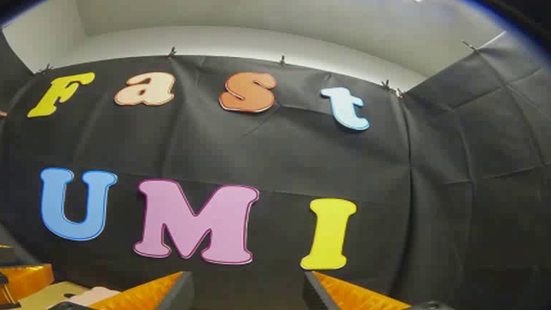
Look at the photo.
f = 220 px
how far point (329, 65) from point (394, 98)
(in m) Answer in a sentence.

The straight-line distance between point (329, 65) and point (394, 98) is 0.371 m.

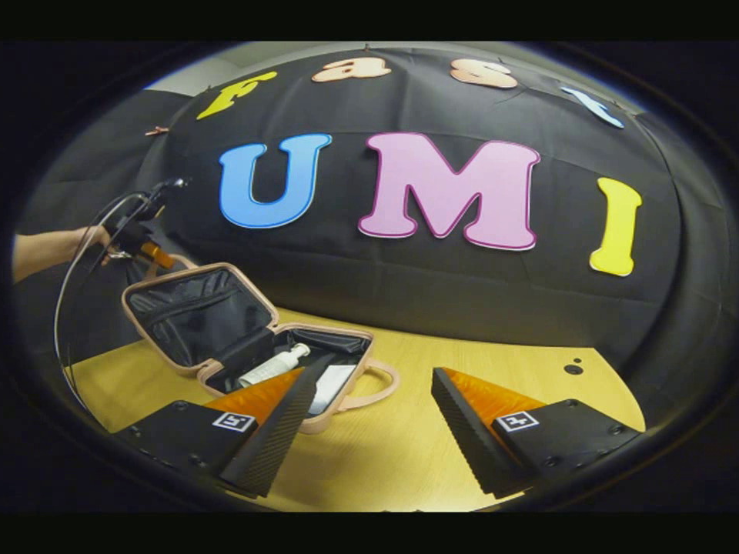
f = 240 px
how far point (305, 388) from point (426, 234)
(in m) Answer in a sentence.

The straight-line distance between point (305, 388) and point (426, 234) is 0.432 m.

